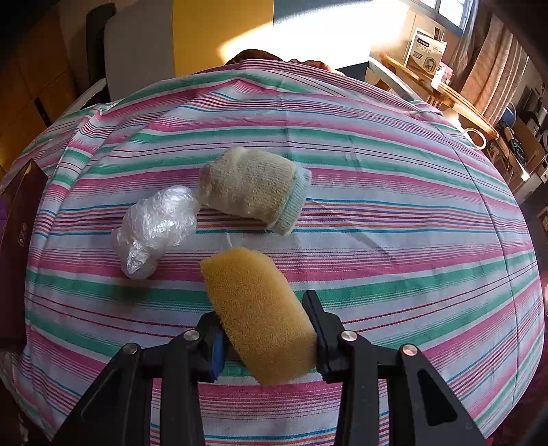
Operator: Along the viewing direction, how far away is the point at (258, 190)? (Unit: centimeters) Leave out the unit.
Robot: 13.2
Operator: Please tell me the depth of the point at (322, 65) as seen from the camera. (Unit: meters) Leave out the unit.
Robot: 0.439
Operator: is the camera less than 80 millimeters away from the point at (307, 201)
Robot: No.
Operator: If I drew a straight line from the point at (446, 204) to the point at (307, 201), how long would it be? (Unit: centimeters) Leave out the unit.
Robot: 18.1
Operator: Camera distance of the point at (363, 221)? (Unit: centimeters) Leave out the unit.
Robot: 16.8
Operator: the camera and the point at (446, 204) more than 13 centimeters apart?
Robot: Yes.
